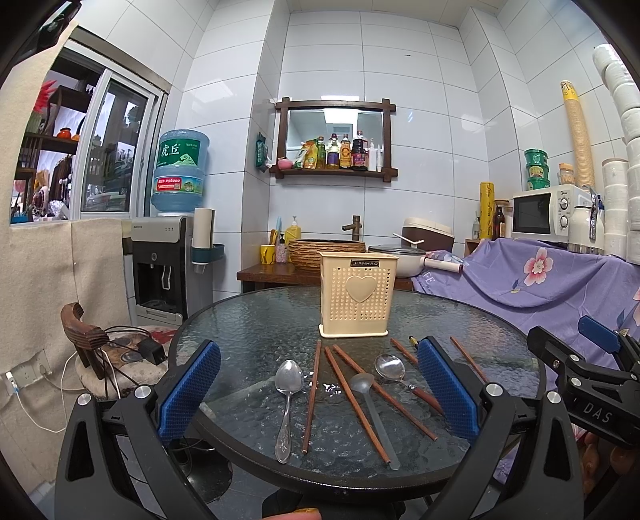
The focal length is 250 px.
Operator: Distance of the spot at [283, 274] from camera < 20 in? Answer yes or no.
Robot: no
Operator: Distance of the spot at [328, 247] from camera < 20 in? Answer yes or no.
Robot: no
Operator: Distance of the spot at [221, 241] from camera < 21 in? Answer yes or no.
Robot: no
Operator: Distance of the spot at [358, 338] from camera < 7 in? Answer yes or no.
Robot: no
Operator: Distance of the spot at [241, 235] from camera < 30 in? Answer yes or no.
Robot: no
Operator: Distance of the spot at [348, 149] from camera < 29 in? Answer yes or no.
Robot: no
